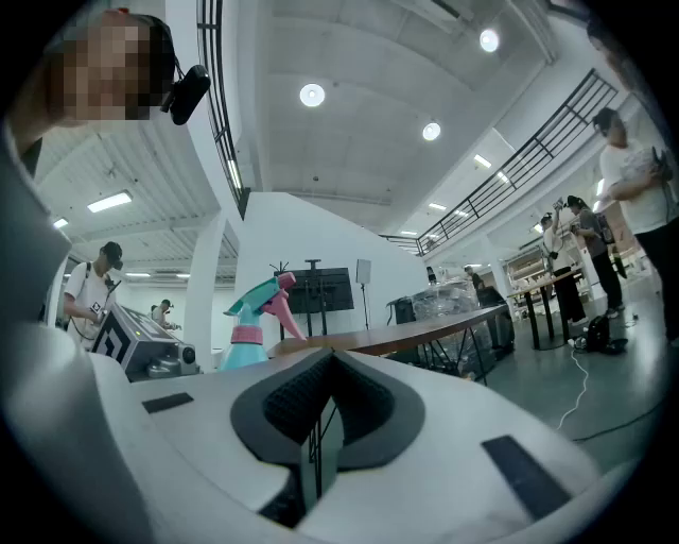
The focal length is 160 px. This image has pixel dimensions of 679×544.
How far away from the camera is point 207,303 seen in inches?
55.19

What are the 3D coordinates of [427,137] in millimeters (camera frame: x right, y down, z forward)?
(2099, -3048, 2770)

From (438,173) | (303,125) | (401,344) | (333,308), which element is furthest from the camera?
(438,173)

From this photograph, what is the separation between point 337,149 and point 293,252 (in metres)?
3.06

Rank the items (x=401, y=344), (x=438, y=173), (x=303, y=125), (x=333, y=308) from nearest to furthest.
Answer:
(x=401, y=344), (x=333, y=308), (x=303, y=125), (x=438, y=173)

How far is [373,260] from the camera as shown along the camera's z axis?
9.332 feet

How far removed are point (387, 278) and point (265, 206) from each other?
258.5 cm

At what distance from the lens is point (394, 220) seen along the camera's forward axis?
19.096 feet

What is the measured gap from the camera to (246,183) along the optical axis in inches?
141.07

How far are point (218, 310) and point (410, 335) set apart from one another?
446.7cm

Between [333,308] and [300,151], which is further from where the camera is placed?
[300,151]

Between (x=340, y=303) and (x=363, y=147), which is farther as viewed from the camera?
(x=363, y=147)

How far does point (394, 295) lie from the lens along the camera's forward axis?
2721 millimetres

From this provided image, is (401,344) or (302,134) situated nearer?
(401,344)

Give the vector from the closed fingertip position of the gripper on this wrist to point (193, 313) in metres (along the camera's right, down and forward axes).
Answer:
(-1.453, 0.399, 1.190)

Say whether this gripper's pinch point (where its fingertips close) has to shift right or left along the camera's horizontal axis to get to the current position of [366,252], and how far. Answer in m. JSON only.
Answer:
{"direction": "right", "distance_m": 0.564}

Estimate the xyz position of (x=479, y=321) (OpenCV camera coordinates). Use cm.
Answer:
(52.1, 18.7, 45.4)

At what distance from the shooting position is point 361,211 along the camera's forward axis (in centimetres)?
558.2

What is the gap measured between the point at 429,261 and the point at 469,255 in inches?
45.40

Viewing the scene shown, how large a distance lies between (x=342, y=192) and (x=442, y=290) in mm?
4537

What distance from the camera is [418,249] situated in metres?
4.73

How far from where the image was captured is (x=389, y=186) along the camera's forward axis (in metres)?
4.66

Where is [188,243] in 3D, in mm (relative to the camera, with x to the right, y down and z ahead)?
(-2915, -516, 2485)

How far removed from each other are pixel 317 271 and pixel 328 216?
3.962 feet

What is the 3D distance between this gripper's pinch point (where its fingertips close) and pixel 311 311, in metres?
2.13

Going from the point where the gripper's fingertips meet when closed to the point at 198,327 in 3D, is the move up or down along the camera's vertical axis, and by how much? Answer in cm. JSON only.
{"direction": "down", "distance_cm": 53.3}

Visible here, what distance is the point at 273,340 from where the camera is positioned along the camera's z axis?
2047 mm
